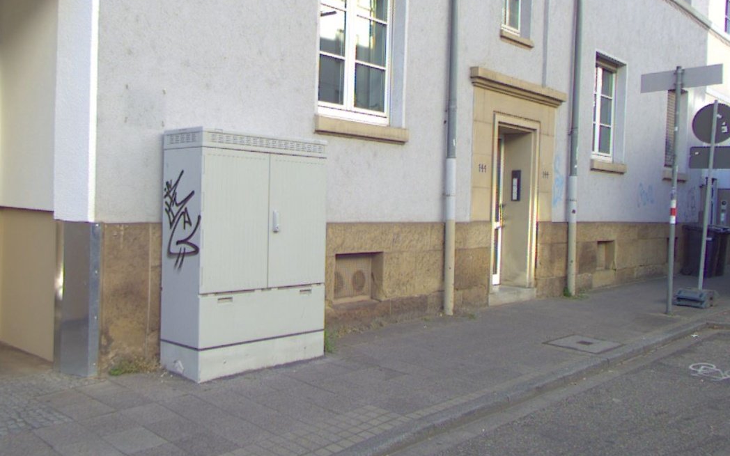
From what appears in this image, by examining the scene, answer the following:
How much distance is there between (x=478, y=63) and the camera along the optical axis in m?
8.91

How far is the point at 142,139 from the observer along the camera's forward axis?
518cm

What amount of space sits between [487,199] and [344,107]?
2838mm

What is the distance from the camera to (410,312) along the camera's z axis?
8.06 metres

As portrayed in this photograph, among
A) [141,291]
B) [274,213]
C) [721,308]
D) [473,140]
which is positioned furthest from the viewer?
[721,308]

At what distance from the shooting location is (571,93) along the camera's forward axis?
37.1ft

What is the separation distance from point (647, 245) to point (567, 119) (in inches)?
167

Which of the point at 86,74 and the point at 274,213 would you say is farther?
the point at 274,213

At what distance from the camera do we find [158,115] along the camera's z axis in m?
5.26

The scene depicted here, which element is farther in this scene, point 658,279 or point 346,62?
point 658,279

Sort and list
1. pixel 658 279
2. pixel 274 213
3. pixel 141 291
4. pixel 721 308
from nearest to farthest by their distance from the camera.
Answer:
1. pixel 141 291
2. pixel 274 213
3. pixel 721 308
4. pixel 658 279

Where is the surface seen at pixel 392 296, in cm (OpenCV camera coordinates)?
(28, 72, 778)

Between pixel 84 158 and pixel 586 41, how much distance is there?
902cm

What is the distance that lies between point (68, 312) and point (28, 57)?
2.15 metres

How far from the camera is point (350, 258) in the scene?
7.44 m

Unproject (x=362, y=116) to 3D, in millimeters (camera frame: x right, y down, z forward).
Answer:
(-35, -1169, 7589)

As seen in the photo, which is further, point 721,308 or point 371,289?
point 721,308

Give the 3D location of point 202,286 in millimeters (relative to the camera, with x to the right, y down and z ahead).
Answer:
(-1198, 419, 4995)

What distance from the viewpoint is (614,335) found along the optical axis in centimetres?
801

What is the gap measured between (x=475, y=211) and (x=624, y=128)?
17.8ft

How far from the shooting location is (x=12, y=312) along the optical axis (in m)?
5.83

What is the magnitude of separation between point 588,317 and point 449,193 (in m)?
2.26

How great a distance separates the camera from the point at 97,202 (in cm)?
491
